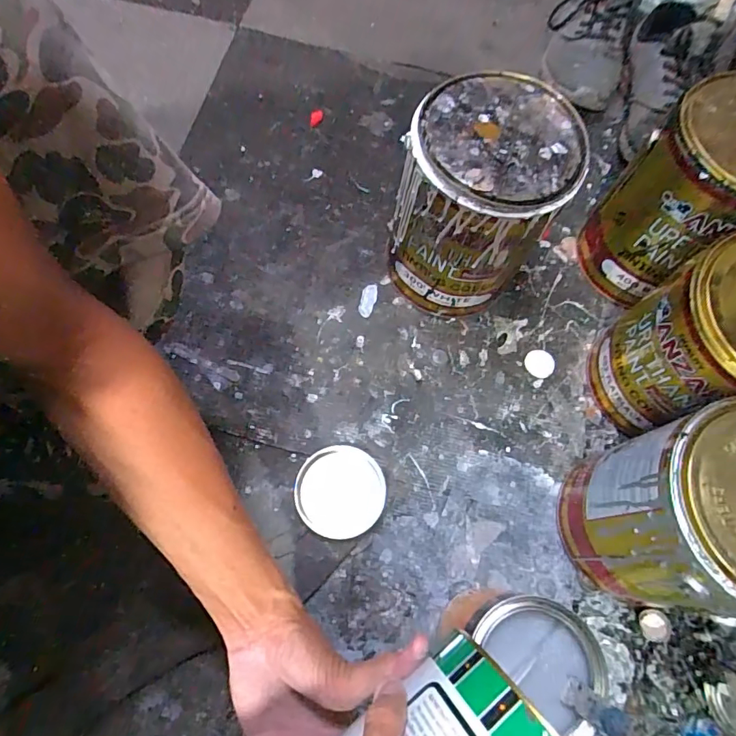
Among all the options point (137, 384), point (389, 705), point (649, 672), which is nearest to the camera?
point (389, 705)

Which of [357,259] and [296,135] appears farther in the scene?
[296,135]

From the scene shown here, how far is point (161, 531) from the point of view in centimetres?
33.0

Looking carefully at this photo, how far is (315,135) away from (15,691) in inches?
28.42

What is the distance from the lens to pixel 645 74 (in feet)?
2.209

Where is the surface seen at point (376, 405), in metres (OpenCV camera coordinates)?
(0.010, 0.043, 0.564)

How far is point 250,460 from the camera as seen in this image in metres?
0.538

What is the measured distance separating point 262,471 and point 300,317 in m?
0.191

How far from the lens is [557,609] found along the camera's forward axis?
0.394 meters

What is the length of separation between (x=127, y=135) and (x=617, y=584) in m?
0.561

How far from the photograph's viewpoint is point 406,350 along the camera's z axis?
1.953 feet

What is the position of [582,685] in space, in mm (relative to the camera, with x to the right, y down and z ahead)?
(168, 248, 379)

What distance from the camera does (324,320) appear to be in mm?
601

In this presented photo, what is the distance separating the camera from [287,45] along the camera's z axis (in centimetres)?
74.4

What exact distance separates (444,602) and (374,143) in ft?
1.987

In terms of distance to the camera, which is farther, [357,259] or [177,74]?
[177,74]

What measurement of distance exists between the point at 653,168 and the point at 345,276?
1.171 feet

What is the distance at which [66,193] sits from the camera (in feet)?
0.934

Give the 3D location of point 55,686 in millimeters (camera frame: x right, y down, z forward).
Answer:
(-289, 295, 449)

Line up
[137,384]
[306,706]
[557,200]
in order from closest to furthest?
[137,384]
[306,706]
[557,200]

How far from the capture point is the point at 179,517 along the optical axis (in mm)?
326

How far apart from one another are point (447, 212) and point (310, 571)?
0.378 m

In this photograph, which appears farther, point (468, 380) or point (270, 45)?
point (270, 45)
